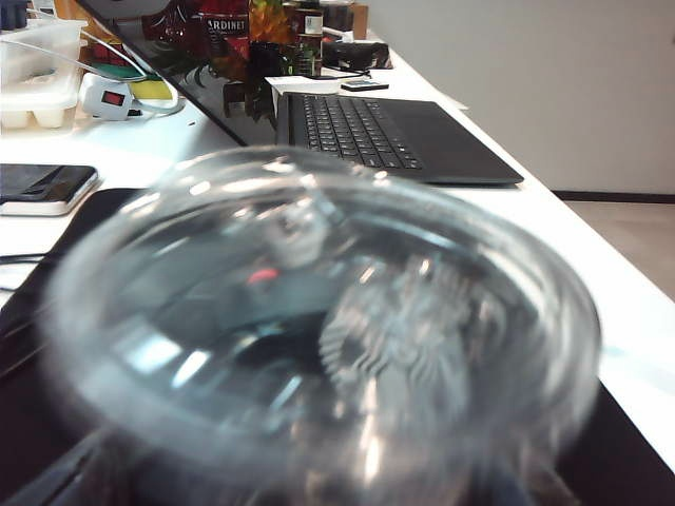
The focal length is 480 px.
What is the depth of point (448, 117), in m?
0.599
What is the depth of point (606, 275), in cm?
31.1
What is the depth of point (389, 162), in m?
0.434
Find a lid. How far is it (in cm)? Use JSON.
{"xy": [277, 378], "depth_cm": 20.3}
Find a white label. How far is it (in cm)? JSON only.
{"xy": [312, 21], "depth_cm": 74.7}
